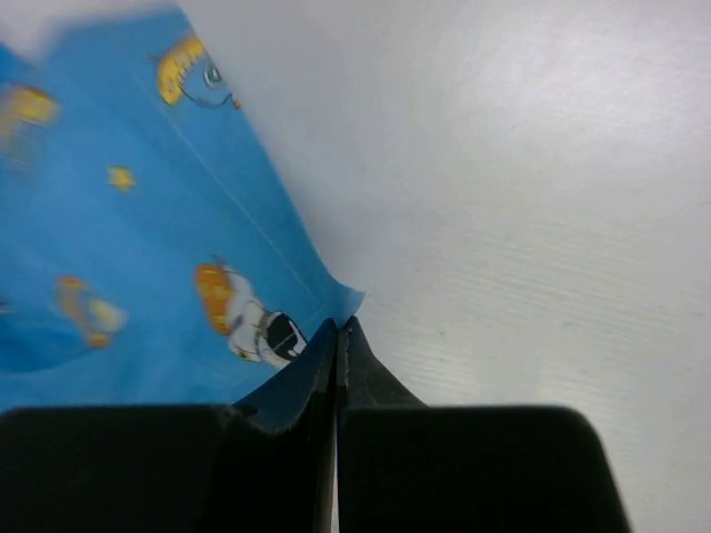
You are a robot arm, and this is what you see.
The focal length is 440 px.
(1) Compute the depth of the spot at (502, 386) in camera coordinates. Use cm. Number only.
Solution: 23.7
(2) What depth does the camera see the spot at (359, 441) at? Use cm. Number only.
Solution: 3.2
(3) hey which is further back, the spot at (609, 322) or the spot at (634, 24)
Solution: spot at (609, 322)
(4) Guess how far the spot at (461, 358) is from the lens. Use cm. Number only.
Solution: 23.7
(5) In three-dimensional space, how far apart are the spot at (634, 24) and the spot at (532, 74)? Use cm. Number only.
Solution: 4.5
(6) how far away is the spot at (532, 74) from the camera in this shot
Use cm. Number only.
Solution: 20.0
